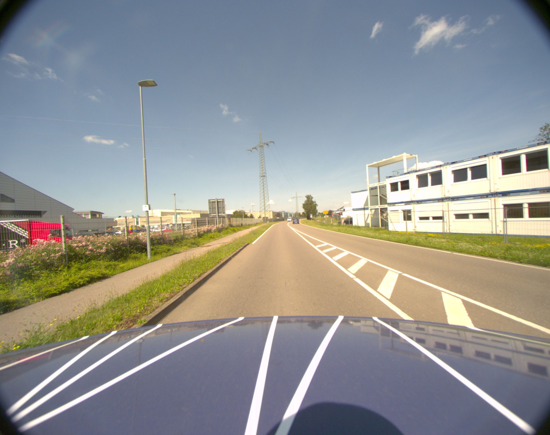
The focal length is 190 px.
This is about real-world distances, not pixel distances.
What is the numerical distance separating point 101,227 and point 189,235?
26.8 ft

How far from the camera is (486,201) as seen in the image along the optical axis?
43.7 feet

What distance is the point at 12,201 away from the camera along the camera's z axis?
4970 centimetres

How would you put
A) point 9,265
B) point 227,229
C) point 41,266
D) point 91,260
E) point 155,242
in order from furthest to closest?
point 227,229, point 155,242, point 91,260, point 41,266, point 9,265

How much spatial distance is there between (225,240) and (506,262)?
52.1 ft

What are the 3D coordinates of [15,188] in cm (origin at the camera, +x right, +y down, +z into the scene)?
(-6789, -810, 5024)

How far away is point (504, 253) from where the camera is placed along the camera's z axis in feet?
21.2

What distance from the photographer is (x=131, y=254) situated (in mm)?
8647

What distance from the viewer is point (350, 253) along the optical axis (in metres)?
8.50

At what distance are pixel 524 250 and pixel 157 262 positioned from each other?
14.2 meters

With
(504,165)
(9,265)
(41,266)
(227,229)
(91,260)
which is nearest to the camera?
(9,265)

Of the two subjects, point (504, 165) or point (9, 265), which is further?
point (504, 165)

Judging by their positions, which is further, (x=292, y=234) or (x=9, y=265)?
(x=292, y=234)

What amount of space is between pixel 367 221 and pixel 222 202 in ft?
69.2

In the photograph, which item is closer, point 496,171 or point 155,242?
point 155,242

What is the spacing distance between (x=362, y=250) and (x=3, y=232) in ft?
39.4

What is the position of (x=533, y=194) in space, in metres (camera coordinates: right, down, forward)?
(15.35, -1.52, 11.53)

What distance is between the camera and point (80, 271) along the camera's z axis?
6012mm

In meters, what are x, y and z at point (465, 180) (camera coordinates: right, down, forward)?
(15.90, -3.27, 16.20)

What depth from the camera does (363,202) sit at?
1148 inches

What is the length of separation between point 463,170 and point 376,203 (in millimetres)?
11292

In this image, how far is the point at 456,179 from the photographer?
1548 centimetres

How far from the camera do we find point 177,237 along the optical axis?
12873 mm
